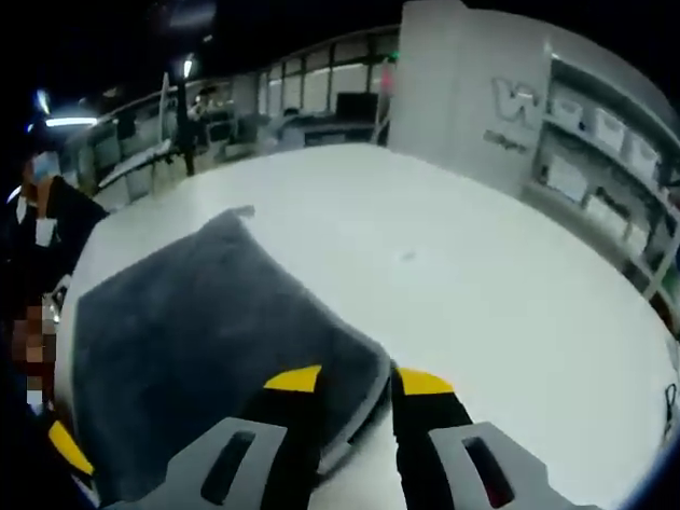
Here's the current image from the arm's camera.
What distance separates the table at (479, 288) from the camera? 10.0in
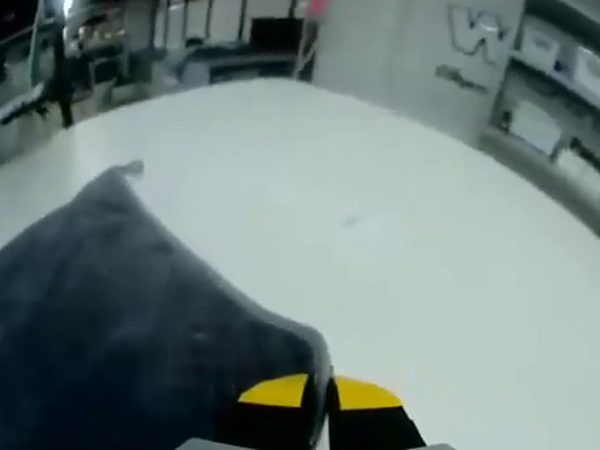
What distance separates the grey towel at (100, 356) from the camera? 4.9in
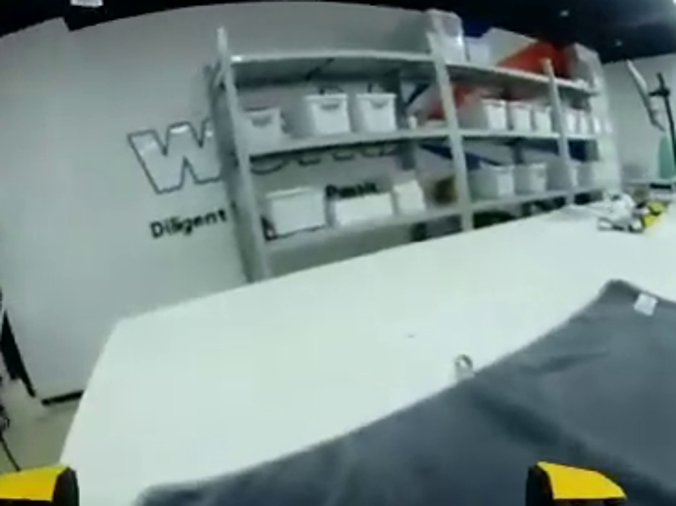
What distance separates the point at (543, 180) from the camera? 132.4in
